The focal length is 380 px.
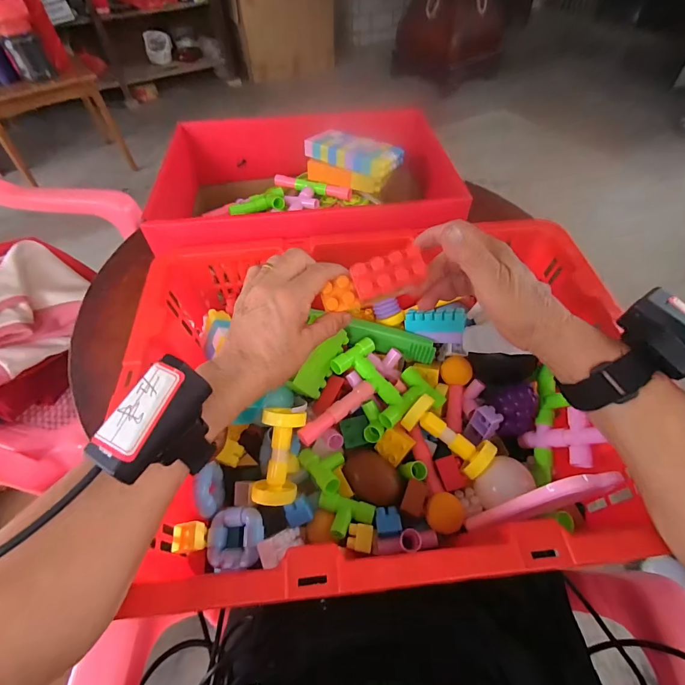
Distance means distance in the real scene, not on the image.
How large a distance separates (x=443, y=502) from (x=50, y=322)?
0.657m

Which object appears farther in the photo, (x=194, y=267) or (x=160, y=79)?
(x=160, y=79)

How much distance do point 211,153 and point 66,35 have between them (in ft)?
6.403

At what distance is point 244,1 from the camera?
6.207 feet

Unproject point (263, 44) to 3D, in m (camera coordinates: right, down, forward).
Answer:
(-0.423, -1.595, 2.026)

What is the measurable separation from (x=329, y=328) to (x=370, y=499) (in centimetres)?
18.4

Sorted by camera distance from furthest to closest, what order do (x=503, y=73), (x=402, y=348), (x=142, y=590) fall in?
1. (x=503, y=73)
2. (x=402, y=348)
3. (x=142, y=590)

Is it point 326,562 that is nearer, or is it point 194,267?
point 326,562

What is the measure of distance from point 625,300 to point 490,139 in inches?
36.27

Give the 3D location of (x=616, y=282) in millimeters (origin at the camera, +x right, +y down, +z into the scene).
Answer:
(1041, -227, 1434)

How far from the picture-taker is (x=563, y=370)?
0.279 meters

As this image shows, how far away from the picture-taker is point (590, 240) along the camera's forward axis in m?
1.519

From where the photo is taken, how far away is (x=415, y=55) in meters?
1.917

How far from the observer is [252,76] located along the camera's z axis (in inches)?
83.96

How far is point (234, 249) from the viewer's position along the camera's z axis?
45.2cm

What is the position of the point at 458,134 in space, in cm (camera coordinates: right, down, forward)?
(56.8, -101.4, 184.7)

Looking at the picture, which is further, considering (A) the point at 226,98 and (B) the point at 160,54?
(A) the point at 226,98

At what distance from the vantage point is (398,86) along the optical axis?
81.14 inches

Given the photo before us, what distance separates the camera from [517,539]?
9.91 inches

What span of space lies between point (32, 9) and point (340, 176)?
153.7cm

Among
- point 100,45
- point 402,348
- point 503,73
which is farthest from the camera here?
point 503,73

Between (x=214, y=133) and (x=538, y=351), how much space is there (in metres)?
0.575

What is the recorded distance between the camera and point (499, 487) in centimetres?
37.2
